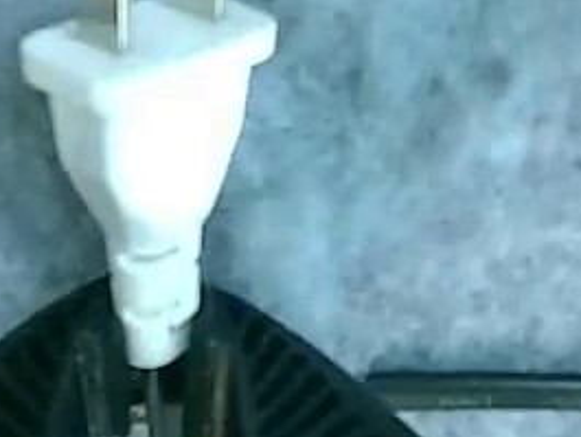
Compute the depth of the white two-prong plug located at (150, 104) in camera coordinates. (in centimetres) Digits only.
8.9
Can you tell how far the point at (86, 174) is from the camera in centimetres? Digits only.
9.4
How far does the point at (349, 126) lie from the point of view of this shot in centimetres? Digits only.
10.9
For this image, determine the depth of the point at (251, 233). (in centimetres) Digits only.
11.4
